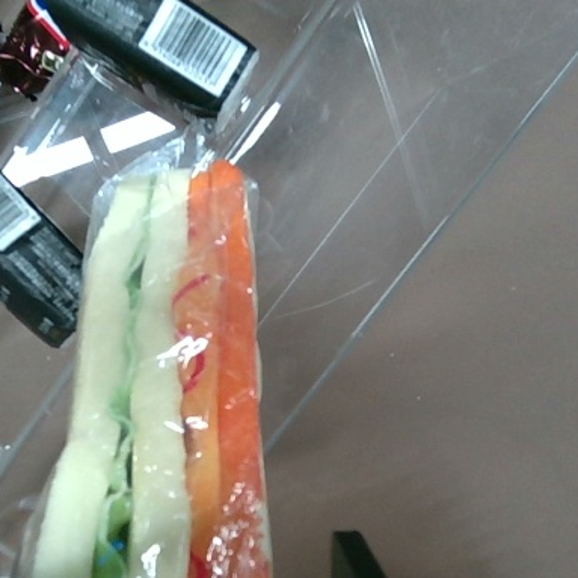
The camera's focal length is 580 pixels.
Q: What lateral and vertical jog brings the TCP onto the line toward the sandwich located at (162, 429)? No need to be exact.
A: Translate 0 centimeters to the left and 3 centimeters up.
